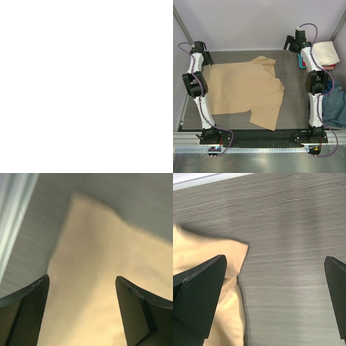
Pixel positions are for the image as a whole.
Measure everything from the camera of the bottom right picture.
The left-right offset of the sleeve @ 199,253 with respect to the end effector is 14.7 centimeters left.
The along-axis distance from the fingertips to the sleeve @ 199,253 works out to 11.1 centimeters.
